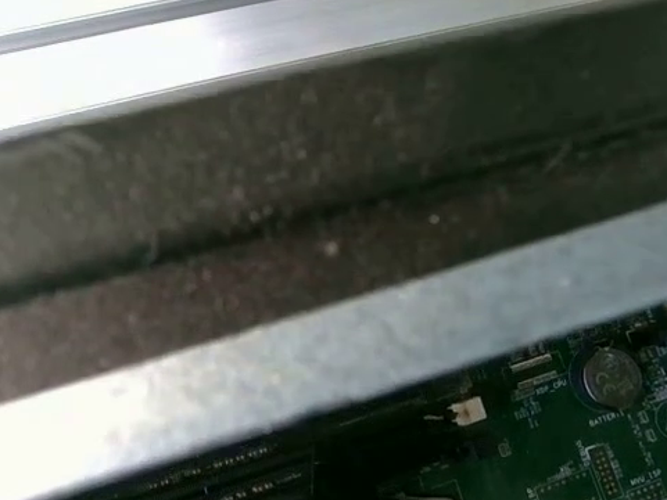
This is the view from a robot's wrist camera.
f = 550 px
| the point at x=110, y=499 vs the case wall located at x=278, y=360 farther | point at x=110, y=499 |
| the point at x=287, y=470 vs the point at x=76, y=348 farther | point at x=287, y=470 |
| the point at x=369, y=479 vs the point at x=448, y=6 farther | point at x=448, y=6 |
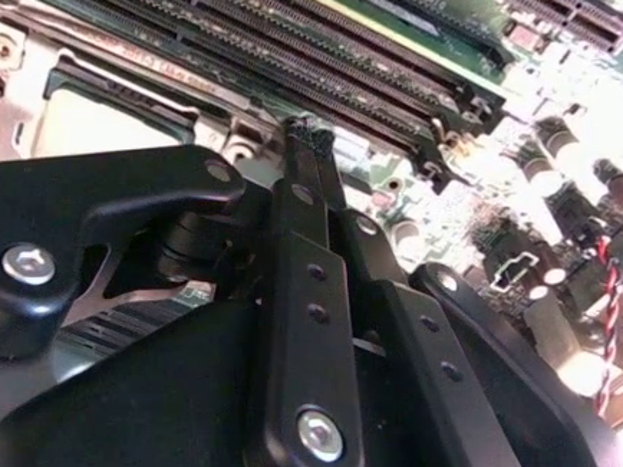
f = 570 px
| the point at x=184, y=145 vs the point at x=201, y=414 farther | point at x=184, y=145 |
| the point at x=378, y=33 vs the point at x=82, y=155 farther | point at x=378, y=33 |
